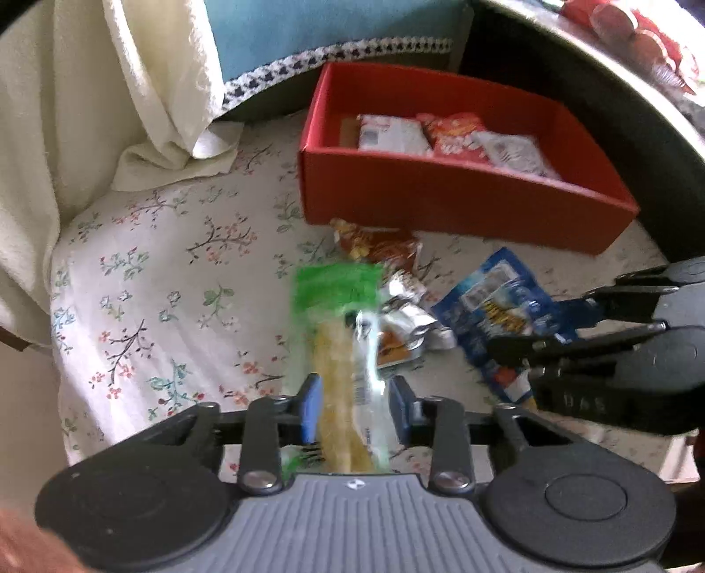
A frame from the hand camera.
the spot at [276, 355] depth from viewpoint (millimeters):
194
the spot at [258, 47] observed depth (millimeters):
211
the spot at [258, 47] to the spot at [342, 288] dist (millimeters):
230
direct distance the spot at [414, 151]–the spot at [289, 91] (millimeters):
160
